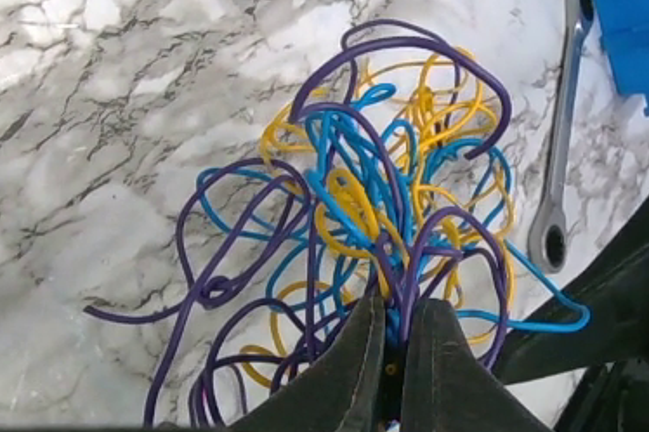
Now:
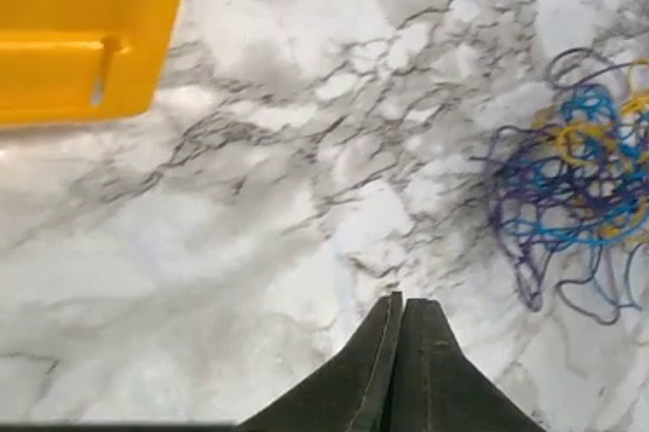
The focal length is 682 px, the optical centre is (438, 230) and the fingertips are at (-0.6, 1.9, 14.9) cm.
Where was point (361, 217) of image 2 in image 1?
[90, 240]
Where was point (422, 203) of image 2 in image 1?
[183, 198]
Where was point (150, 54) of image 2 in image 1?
out of view
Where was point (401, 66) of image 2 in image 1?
[111, 24]
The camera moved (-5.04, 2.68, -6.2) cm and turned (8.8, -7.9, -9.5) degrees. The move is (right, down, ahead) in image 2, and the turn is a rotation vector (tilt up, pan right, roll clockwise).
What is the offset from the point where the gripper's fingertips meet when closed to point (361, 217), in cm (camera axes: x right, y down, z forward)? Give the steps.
Match in image 1: (90, 240)
Lens distortion: small
With the camera's turn undone = (90, 240) rotated by (-8.8, 7.9, 9.5) degrees = (194, 294)
Shift in x = 194 - 361 = -167 px
Pixels from centre = 194 - 438 = -244 px
Depth = (focal length * move right - pixels from centre * move ahead) / shift = (682 * (-5.04) - (-244) * (-6.2)) / (-167) = (-3437.28 - 1512.8) / (-167) = -4950.08 / (-167) = 29.6 cm
Right of the camera = (x - centre x) * depth / focal length = (361 - 438) * 29.6 / 682 = -3.3 cm
Down from the camera = (y - centre y) * depth / focal length = (217 - 230) * 29.6 / 682 = -0.6 cm
From the fingertips = (right, down, depth) - fingertips = (-3.3, -0.6, 29.6) - (-0.6, 1.9, 14.9) = (-2.7, -2.5, 14.7) cm
Between the fingers? no
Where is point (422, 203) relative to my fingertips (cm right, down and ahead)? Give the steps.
Match in image 1: (183, 198)
Lens distortion: small
With the camera's turn undone = (183, 198) rotated by (-8.8, 7.9, 9.5) degrees = (285, 269)
Shift in x = 285 - 422 = -137 px
Pixels from centre = 285 - 438 = -153 px
Depth = (focal length * move right - pixels from centre * move ahead) / shift = (682 * (-5.04) - (-153) * (-6.2)) / (-137) = (-3437.28 - 948.6) / (-137) = -4385.88 / (-137) = 32.0 cm
Right of the camera = (x - centre x) * depth / focal length = (422 - 438) * 32.0 / 682 = -0.8 cm
Down from the camera = (y - centre y) * depth / focal length = (203 - 230) * 32.0 / 682 = -1.3 cm
From the fingertips = (right, down, depth) - fingertips = (-0.8, -1.3, 32.0) - (-0.6, 1.9, 14.9) = (-0.2, -3.2, 17.1) cm
Between the fingers? no
